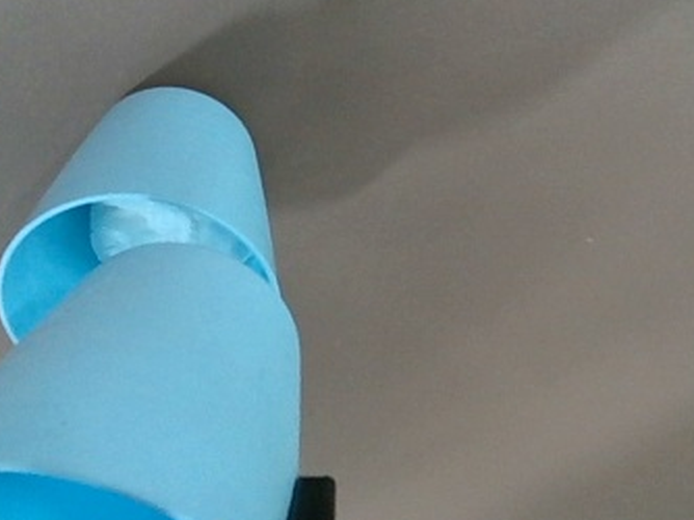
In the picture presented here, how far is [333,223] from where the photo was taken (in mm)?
299

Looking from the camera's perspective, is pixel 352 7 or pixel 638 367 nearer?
pixel 352 7

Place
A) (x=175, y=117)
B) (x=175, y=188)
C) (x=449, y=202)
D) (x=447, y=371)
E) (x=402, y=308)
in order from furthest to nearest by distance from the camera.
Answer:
(x=447, y=371), (x=402, y=308), (x=449, y=202), (x=175, y=117), (x=175, y=188)

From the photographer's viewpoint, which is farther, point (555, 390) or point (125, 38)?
point (555, 390)

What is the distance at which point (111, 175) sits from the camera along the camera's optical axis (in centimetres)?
20.5

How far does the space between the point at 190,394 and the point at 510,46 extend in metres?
0.173

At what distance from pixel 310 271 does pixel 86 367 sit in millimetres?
179

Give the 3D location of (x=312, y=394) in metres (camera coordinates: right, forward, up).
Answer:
(-0.015, 0.354, -0.058)

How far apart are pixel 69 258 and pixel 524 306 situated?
0.180 meters

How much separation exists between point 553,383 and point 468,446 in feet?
0.172

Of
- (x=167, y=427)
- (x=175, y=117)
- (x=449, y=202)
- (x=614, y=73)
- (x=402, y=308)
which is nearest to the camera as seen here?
(x=167, y=427)

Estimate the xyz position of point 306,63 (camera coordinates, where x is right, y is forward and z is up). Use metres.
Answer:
(-0.013, 0.259, 0.064)

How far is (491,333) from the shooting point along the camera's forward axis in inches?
13.35

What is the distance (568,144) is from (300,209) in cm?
9.9

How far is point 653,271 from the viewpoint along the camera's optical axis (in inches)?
12.73

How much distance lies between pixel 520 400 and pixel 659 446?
8.1 cm

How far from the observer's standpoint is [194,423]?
13.3 cm

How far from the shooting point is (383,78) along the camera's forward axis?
0.865ft

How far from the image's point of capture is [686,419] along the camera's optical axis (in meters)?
0.380

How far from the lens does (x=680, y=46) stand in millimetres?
264

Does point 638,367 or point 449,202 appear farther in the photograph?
point 638,367

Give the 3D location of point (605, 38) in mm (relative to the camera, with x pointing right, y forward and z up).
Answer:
(85, 260, 72)

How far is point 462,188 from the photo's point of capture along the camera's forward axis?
294 mm
